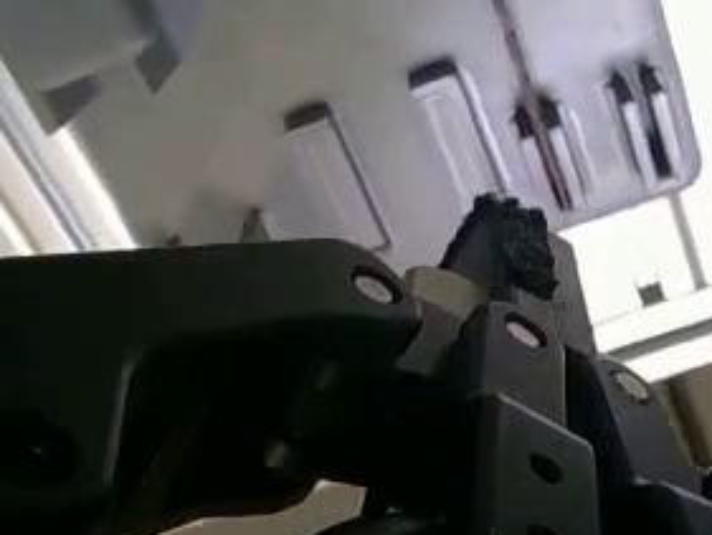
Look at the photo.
| the surface at <279, 338> camera distance (centimetres) | 9.9 |
| the surface at <538, 508> distance from viewpoint (centimetres) | 8.3 |
| depth reading for the surface at <366, 315> (centimetres) | 10.4 |
| depth reading for the surface at <563, 287> (centimetres) | 14.3 |
